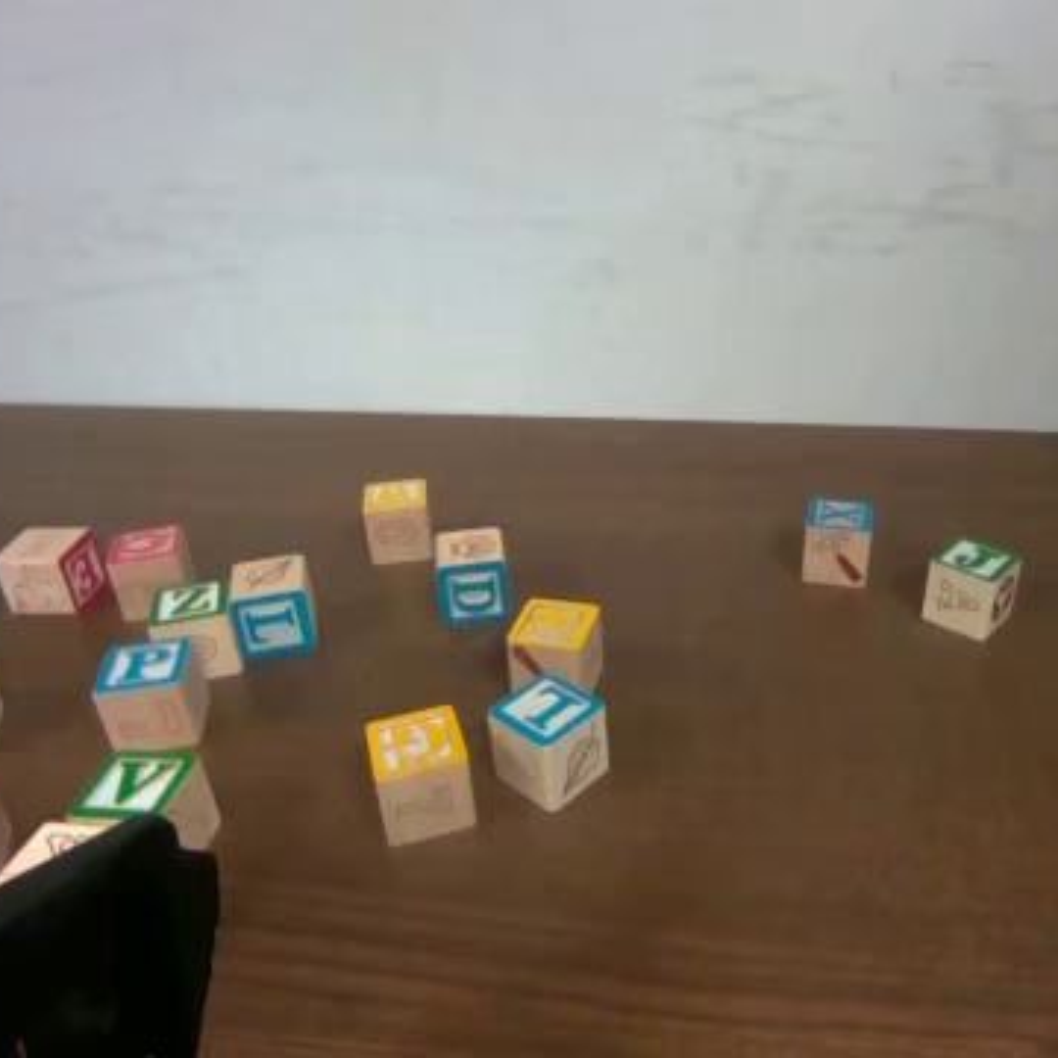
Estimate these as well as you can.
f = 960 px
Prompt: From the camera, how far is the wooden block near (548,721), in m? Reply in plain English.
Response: The wooden block near (548,721) appears at a camera distance of 0.331 metres.

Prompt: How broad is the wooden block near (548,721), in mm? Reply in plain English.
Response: A grasp on the wooden block near (548,721) requires a jaw opening of about 46 millimetres.

